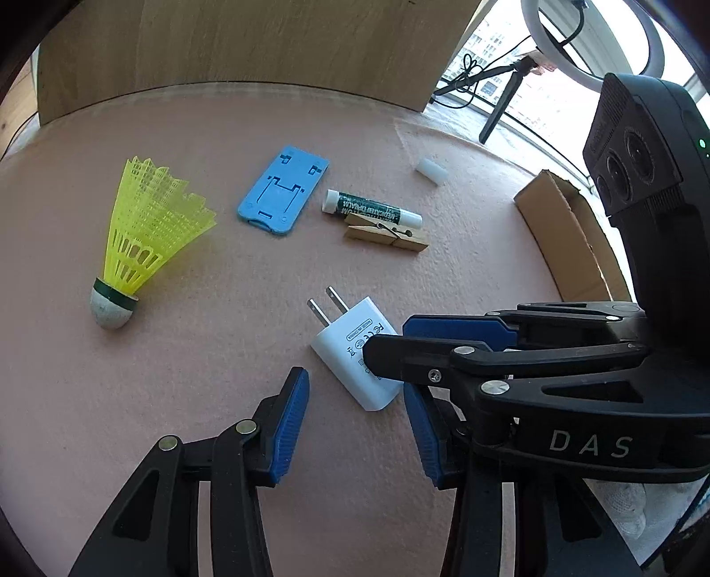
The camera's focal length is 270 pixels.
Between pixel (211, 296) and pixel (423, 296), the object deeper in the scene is pixel (423, 296).
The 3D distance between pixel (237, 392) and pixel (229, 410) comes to 10 mm.
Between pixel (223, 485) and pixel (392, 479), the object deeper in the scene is pixel (392, 479).
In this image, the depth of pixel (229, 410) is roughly 114 mm.
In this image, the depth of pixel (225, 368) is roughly 121 mm.
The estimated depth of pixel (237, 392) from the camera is 119 mm.
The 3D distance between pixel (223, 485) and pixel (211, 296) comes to 103 mm.
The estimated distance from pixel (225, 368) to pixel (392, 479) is 107 mm.
